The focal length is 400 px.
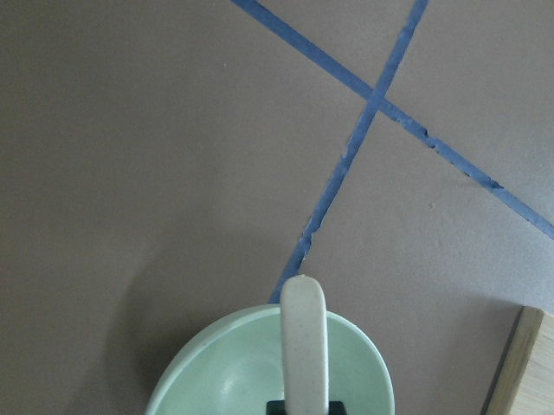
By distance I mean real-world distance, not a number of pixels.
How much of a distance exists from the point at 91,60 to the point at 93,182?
0.214 ft

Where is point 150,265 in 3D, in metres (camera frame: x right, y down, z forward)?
(-0.072, 0.032, 0.229)

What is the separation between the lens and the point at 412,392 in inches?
11.87

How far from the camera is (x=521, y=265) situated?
338 millimetres

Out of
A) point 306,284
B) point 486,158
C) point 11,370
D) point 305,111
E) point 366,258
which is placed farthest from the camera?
point 486,158

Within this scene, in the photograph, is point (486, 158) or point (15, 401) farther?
point (486, 158)

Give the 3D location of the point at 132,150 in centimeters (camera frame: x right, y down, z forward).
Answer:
(-8.0, -3.3, 22.3)

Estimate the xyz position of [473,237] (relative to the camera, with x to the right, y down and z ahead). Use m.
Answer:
(0.154, 0.022, 0.316)

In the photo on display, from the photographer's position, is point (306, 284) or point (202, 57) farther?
point (202, 57)

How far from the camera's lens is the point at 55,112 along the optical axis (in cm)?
20.8

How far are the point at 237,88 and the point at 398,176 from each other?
0.13 metres

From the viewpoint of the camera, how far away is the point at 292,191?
25.8 cm

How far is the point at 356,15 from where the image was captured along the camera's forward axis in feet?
0.88

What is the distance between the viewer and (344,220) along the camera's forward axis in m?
0.27

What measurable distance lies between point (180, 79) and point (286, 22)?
0.254 feet

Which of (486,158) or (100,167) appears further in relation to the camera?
(486,158)

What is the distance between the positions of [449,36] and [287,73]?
0.14m

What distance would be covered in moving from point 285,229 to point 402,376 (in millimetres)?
146

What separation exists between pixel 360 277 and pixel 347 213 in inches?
1.82

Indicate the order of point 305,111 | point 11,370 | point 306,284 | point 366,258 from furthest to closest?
point 366,258 → point 305,111 → point 11,370 → point 306,284

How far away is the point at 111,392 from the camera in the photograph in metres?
0.22

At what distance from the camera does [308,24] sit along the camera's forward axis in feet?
0.84

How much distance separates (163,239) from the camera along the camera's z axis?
0.23m
